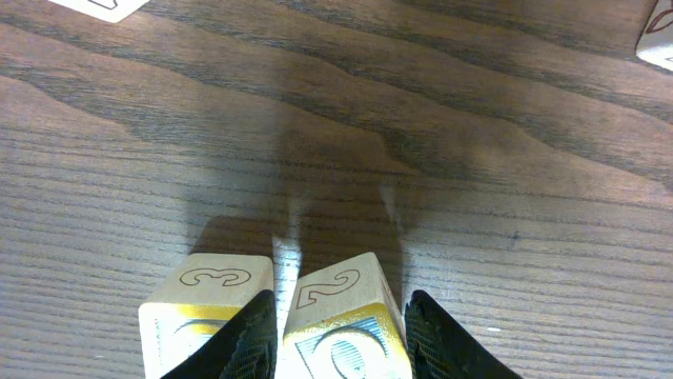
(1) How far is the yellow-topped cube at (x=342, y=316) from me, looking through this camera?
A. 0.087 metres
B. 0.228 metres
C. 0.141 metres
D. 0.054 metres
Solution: A
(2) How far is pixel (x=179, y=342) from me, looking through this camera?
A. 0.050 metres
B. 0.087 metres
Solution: B
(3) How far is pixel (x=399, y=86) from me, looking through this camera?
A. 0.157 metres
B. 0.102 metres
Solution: B
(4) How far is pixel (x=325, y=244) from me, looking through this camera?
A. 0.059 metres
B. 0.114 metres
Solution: B
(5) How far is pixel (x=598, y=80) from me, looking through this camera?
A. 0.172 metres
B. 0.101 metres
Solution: B
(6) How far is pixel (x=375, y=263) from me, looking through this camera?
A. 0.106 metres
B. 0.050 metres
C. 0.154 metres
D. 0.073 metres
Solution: A
